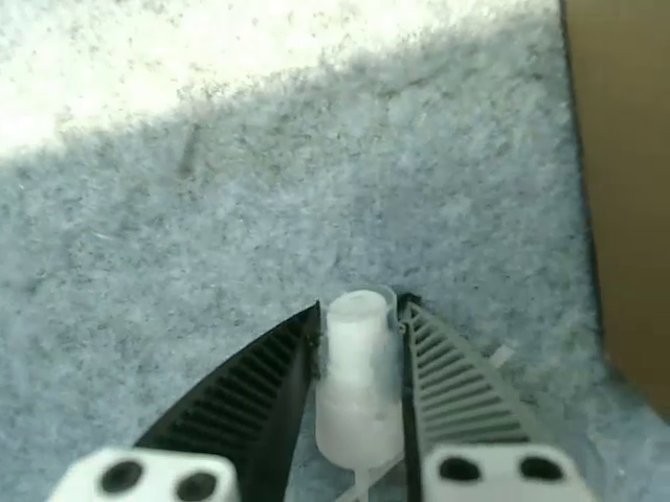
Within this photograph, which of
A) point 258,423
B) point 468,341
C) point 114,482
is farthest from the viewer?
point 468,341

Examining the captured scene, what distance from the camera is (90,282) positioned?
0.12m

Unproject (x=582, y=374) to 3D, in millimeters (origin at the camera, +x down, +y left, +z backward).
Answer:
(31, -62, -118)

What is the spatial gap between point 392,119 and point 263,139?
2.8cm

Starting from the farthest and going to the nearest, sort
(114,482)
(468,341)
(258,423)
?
1. (468,341)
2. (258,423)
3. (114,482)

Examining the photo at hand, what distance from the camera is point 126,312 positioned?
11.9 cm

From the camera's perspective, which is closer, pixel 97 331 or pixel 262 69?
pixel 262 69

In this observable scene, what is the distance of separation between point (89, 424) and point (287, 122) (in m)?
0.10

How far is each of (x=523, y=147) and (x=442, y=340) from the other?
0.149ft

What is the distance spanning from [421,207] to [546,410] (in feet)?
0.21

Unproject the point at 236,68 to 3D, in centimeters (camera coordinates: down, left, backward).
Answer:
(-3.7, 2.0, -9.6)

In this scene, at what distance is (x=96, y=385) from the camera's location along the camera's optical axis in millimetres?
128

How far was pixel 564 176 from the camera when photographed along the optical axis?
100mm

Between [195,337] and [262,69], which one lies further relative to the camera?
[195,337]

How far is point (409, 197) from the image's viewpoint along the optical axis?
10.4 centimetres

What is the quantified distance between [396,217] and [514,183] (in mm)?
26

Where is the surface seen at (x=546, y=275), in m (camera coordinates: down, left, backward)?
(0.006, -0.049, -0.109)

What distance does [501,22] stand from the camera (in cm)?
9.0

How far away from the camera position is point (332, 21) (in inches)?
3.61

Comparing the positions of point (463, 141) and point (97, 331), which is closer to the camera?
point (463, 141)

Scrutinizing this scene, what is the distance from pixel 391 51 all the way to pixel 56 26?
0.07m

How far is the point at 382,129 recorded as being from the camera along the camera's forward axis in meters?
0.10

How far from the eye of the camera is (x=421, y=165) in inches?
3.98
